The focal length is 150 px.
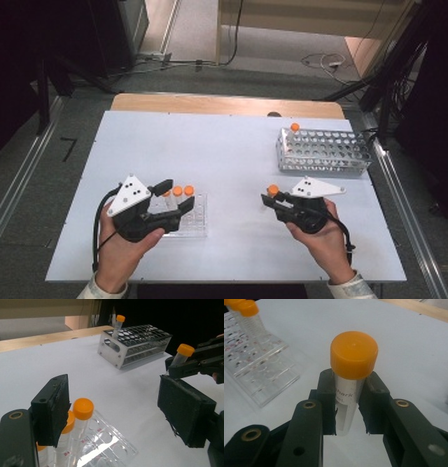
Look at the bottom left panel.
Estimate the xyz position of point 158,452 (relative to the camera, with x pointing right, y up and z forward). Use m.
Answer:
(0.080, -0.121, 0.271)

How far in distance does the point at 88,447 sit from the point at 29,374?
0.815 ft

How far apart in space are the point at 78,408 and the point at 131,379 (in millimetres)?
283

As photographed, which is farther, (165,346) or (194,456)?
(165,346)

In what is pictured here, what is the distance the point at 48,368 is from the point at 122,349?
195 mm

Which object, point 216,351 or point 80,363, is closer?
point 216,351

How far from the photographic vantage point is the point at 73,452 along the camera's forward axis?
0.539ft

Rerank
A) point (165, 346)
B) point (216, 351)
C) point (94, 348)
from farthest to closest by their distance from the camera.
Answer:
1. point (165, 346)
2. point (94, 348)
3. point (216, 351)

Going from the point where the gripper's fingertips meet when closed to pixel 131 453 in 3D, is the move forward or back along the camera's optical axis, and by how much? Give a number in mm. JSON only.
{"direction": "forward", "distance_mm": 67}

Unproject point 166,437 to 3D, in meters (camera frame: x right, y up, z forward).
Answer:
(0.105, -0.104, 0.301)

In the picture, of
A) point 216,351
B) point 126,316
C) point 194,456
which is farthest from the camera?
point 126,316

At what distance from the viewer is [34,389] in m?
0.307

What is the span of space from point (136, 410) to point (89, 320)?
1.743m

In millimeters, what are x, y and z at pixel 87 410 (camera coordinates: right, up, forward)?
(-24, -27, 146)

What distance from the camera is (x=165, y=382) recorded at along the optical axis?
10.3 centimetres

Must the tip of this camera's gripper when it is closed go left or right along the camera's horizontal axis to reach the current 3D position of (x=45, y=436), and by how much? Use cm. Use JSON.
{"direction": "left", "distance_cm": 3.3}

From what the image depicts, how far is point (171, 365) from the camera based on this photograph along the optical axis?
252 mm

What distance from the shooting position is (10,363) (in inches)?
13.73

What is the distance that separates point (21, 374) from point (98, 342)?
0.939 ft

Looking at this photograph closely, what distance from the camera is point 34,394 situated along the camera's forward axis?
0.974 ft

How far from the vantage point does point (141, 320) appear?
1.332 metres

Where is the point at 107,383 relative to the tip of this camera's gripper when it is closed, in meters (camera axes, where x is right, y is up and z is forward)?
(-0.012, 0.001, 0.268)

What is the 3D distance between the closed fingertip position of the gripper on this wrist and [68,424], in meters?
0.055

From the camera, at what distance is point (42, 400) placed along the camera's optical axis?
70 mm

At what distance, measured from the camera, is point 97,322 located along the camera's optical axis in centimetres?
173.6

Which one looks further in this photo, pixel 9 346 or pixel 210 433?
pixel 9 346

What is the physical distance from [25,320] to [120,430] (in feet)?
8.037
